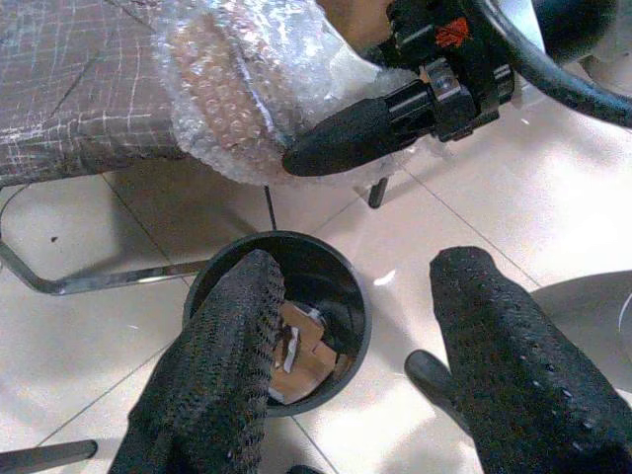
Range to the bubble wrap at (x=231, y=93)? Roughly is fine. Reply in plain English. Somewhere near 18 cm.
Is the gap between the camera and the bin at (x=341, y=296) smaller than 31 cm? nope
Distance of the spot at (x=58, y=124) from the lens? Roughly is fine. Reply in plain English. Roughly 41 cm.
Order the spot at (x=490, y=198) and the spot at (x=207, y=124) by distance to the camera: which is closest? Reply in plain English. The spot at (x=207, y=124) is closer to the camera.
